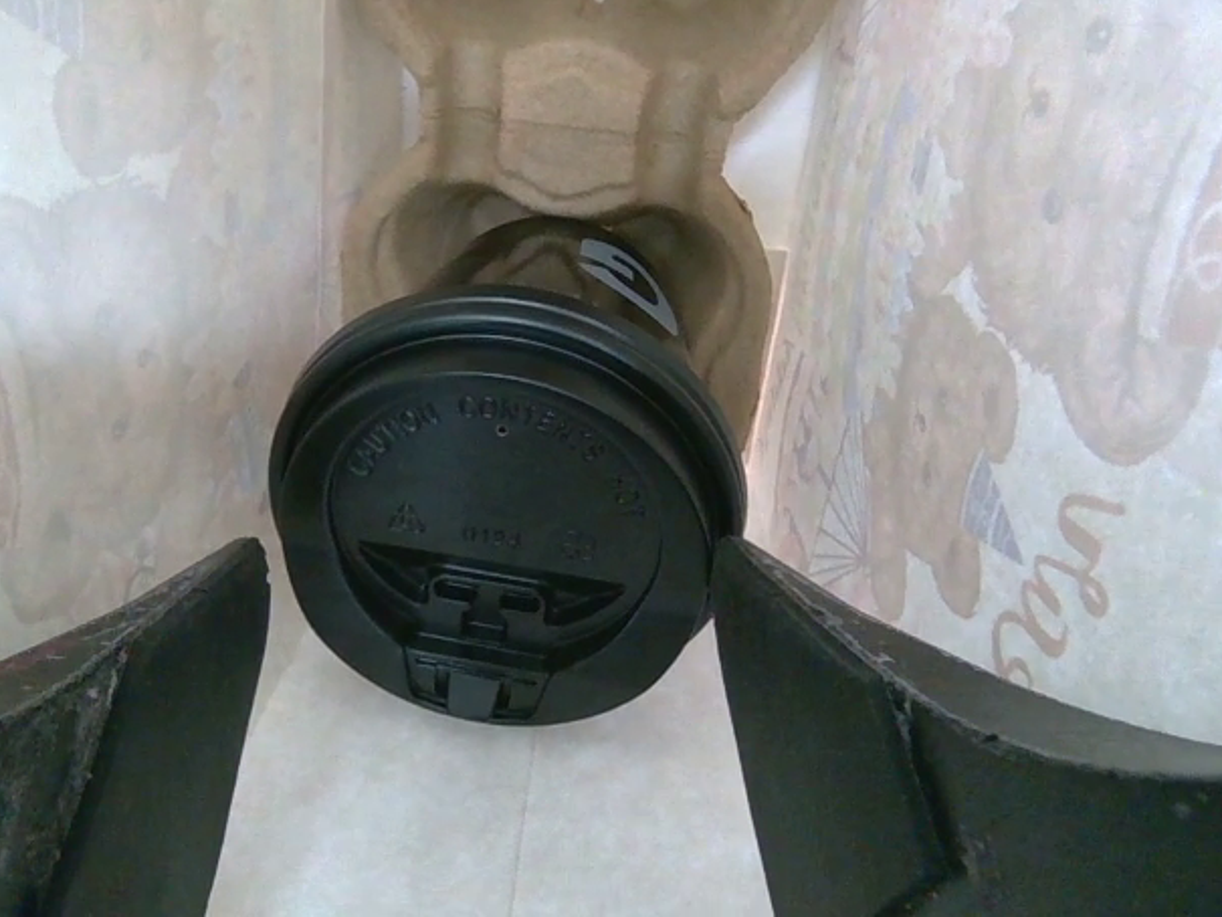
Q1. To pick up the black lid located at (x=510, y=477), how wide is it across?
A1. It's about 7.2 centimeters across.

